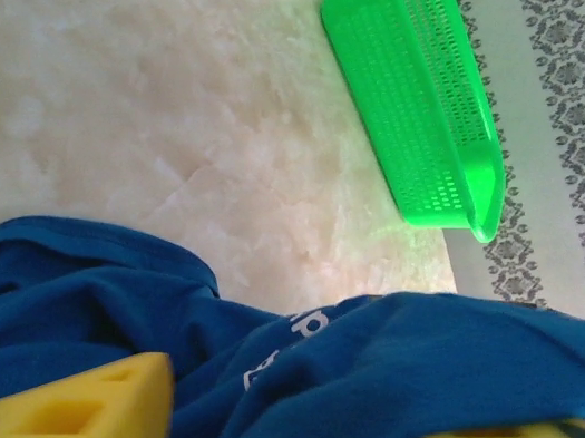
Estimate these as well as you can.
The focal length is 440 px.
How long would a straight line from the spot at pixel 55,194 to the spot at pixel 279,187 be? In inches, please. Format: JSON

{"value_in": 7.7}

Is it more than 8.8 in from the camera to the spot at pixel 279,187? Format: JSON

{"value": true}

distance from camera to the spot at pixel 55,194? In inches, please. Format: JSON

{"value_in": 8.7}

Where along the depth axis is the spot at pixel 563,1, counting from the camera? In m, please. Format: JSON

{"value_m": 0.631}

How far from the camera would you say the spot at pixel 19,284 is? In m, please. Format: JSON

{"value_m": 0.187}

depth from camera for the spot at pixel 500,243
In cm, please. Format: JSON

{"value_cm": 72.7}

